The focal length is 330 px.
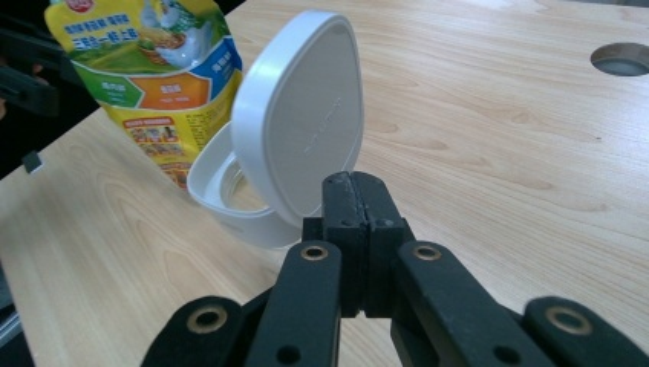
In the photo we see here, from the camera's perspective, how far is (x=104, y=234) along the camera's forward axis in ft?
1.098

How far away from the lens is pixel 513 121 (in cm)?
28.7

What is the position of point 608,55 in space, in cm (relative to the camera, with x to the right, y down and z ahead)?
(27.0, -12.1, 31.3)

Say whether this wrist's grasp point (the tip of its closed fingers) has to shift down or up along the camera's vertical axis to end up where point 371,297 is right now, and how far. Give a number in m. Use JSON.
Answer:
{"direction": "down", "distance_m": 0.022}

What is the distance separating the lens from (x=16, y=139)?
0.832 meters

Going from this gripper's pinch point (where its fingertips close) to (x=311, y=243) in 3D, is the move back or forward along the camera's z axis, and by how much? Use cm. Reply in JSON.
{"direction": "back", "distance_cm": 3.6}

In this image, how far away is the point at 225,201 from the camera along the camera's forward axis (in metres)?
0.213

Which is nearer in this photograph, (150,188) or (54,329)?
(54,329)

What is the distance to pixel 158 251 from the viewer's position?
0.303m

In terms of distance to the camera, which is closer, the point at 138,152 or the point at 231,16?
the point at 138,152

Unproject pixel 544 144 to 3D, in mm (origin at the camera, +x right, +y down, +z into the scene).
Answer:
(177, -31, 266)

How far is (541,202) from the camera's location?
23.8 cm

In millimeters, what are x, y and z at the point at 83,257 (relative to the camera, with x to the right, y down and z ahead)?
(-236, 73, 324)

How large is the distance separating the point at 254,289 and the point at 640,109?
0.335m

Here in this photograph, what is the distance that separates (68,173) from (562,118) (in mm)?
542

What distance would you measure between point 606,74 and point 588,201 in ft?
0.461

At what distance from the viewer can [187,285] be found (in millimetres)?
274

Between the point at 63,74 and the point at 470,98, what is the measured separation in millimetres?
382

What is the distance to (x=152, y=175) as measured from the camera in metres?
0.369

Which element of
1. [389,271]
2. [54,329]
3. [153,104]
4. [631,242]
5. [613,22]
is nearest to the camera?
[389,271]

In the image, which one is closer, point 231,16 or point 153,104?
point 153,104

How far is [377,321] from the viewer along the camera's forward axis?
0.219m

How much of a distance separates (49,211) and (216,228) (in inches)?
9.18

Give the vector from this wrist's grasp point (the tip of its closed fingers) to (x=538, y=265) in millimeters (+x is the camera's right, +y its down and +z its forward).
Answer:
(130, 47, 102)

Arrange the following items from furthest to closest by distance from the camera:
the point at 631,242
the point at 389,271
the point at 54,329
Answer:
1. the point at 54,329
2. the point at 631,242
3. the point at 389,271

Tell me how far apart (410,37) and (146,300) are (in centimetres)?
39.3

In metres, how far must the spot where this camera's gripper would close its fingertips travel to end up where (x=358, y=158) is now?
0.199
